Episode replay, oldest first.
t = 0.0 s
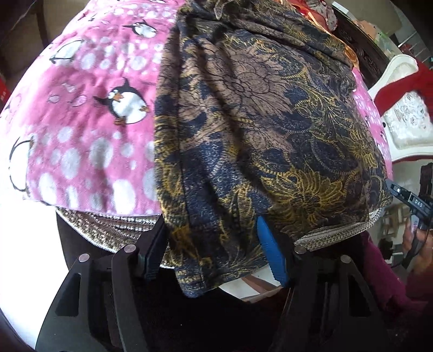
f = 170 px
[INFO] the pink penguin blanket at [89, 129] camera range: 3.8 inches.
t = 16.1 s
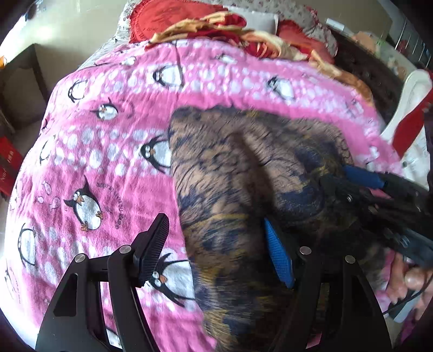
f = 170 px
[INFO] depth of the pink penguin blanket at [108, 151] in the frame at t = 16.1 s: 5.9 inches.
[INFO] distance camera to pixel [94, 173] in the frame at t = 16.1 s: 5.4 inches.
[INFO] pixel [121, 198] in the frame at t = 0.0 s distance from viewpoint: 3.9 inches.
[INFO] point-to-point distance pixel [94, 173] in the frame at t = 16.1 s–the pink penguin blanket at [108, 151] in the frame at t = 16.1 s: 1.1 inches.
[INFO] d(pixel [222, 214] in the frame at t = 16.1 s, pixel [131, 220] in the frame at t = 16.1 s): 3.9 inches.
